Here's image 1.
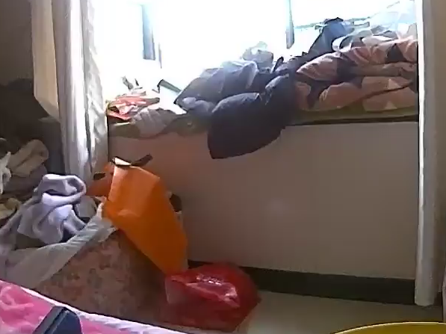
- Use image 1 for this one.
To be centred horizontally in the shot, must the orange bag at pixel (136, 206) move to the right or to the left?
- right
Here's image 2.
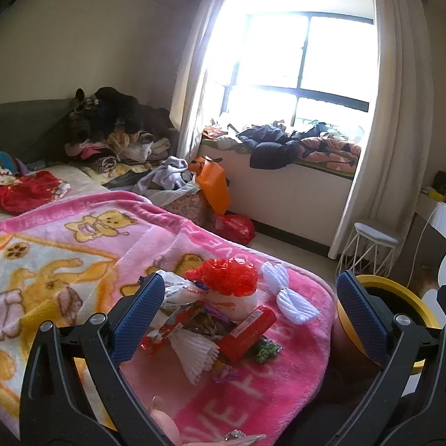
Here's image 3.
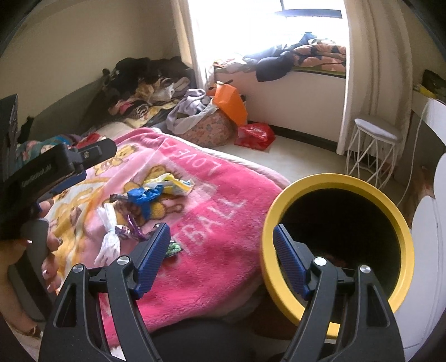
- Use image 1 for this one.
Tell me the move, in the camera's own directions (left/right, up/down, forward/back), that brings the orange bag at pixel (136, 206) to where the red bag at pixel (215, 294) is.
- right by 28.6 cm, down by 30.2 cm, back by 3.4 cm
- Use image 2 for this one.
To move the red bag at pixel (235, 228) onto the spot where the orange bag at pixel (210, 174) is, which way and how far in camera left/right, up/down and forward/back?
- left by 18.4 cm, up by 40.6 cm, back by 4.6 cm
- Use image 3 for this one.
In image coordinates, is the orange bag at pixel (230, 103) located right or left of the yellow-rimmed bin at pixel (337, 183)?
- left
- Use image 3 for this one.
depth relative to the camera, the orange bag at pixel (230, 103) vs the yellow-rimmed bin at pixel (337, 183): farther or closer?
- farther
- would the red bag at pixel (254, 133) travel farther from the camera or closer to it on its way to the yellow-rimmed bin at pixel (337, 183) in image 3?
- closer
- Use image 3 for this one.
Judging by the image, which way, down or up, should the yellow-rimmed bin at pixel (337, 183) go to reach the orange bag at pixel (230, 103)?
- up
